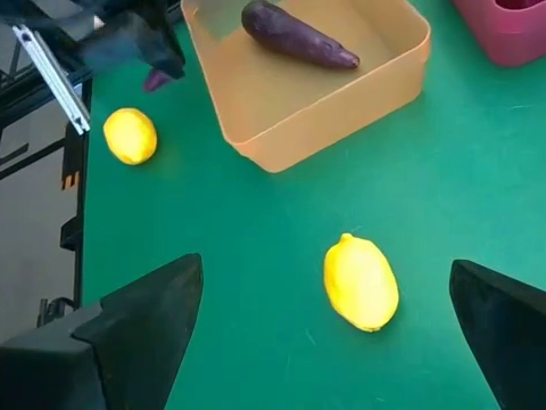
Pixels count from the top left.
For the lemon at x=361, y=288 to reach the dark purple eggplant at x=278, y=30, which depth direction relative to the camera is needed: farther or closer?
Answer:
farther
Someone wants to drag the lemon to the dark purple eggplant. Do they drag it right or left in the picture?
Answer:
left
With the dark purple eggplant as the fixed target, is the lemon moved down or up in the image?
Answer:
up
